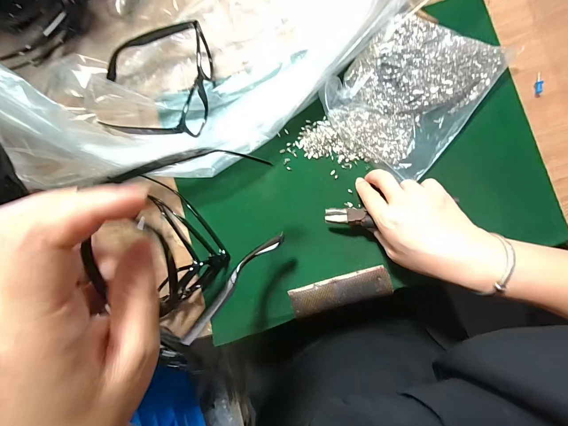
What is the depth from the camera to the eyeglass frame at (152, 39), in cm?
33.1
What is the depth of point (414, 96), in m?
0.29
